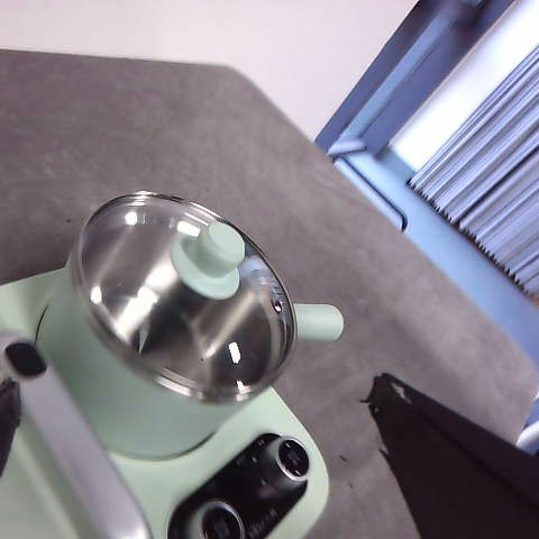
Query: From the fingertips, how far forward (along the gripper axis) is the lid at (184, 298)? (Unit: cm)
Result: 17.5 centimetres
Query: For alignment with the lid at (184, 298), what lateral step should the arm take? (Unit: cm)
Result: left by 0.9 centimetres
